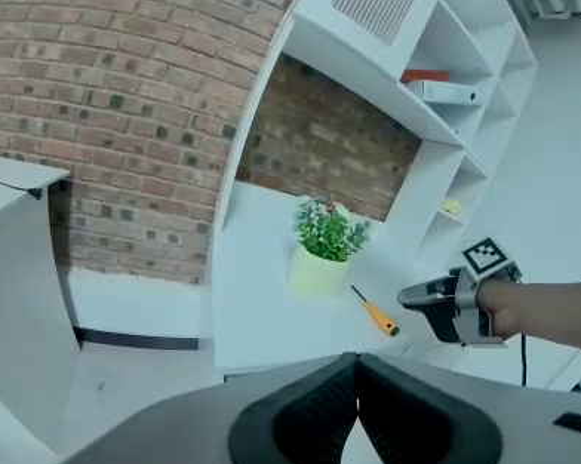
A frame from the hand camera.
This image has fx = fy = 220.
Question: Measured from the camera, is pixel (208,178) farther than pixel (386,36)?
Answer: Yes.

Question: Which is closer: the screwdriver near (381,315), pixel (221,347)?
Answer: Pixel (221,347).

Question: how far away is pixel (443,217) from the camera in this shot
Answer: 92.7 cm.

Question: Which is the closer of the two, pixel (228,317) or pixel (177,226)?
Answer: Pixel (228,317).

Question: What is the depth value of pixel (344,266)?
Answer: 43.2 cm.

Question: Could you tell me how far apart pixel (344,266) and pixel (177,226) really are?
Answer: 66.6 cm.

